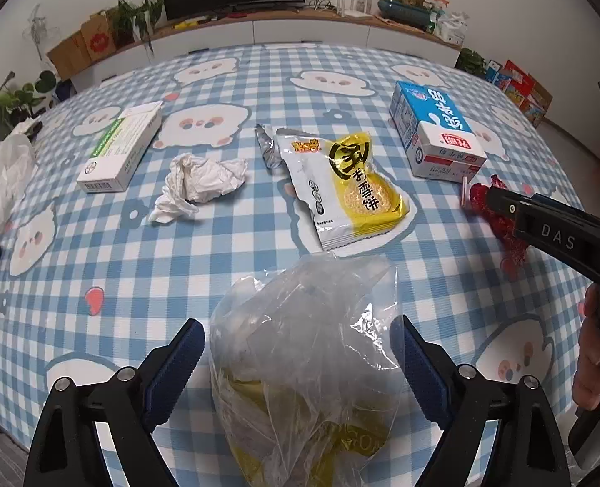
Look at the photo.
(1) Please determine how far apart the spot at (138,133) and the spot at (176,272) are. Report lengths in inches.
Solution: Approx. 6.0 inches
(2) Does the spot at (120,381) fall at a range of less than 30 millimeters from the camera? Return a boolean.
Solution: False
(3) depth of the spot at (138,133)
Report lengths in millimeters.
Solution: Approx. 198 millimeters
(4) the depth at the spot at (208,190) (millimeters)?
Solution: Approx. 171 millimeters
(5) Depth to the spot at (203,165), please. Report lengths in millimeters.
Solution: Approx. 168 millimeters
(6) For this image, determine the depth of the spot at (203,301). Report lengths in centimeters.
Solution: Approx. 15.2 centimeters
